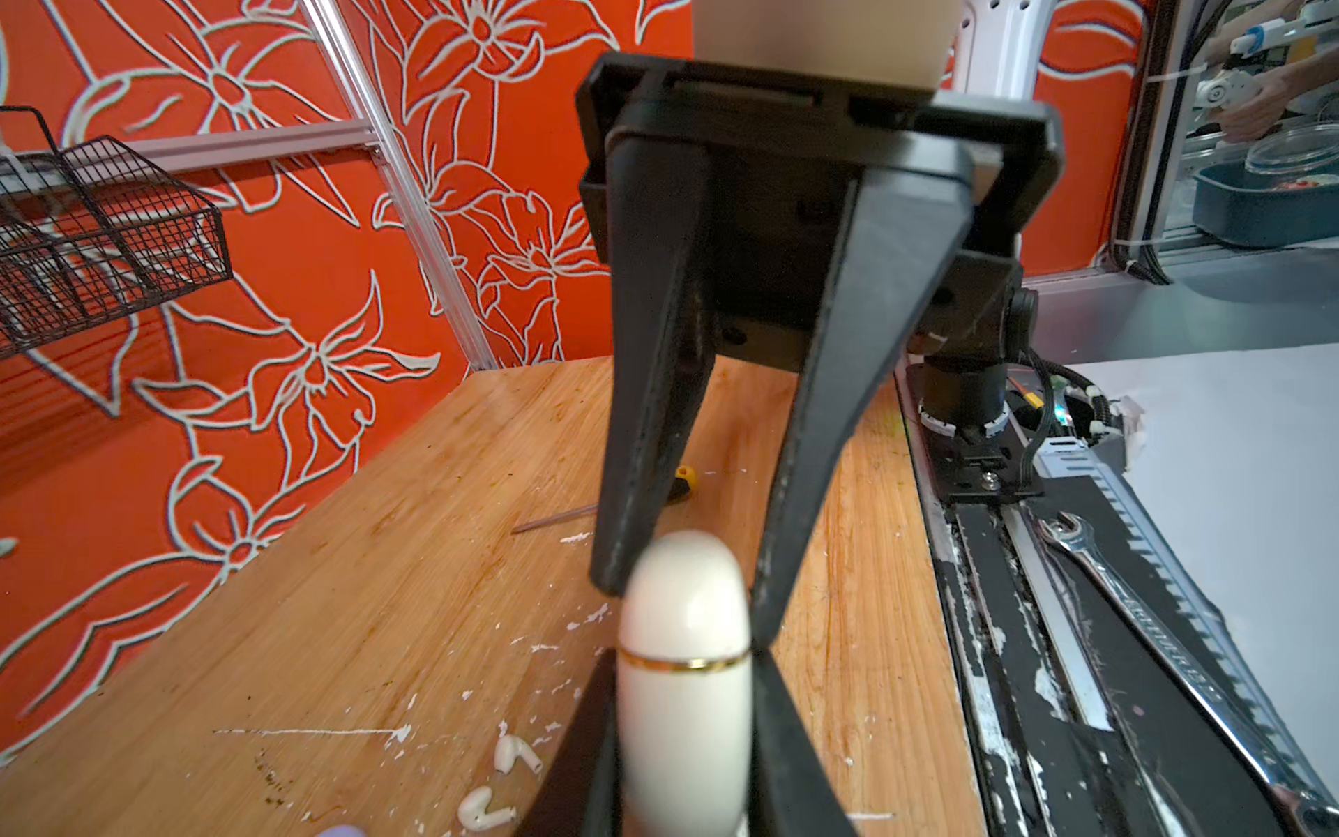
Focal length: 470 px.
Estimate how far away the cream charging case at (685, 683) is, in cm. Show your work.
Physical span ≈ 2.0 cm
Edges: (617, 683), (752, 683)
Span in pixels = 752 - 617 = 135 px
Distance = focal length · physical span / span in pixels = 470 · 2.0 / 135 = 7.0 cm
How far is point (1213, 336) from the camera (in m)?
0.443
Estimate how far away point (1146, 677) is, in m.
0.238
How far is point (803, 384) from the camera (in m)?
0.081
